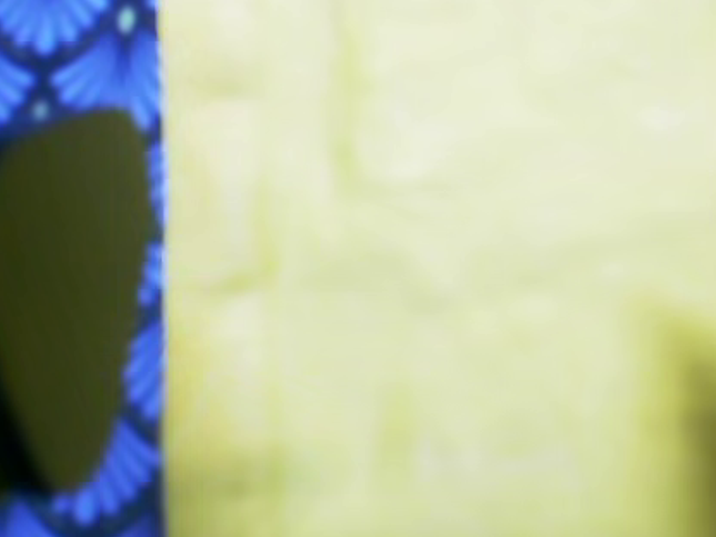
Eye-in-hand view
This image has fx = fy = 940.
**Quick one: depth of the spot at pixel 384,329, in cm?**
18.3

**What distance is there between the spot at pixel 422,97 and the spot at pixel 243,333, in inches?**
2.3

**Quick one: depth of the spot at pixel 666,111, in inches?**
6.4

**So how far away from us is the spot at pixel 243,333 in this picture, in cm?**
19.2

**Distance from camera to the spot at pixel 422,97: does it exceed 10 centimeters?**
Yes.

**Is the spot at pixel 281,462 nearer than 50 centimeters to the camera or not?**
Yes.

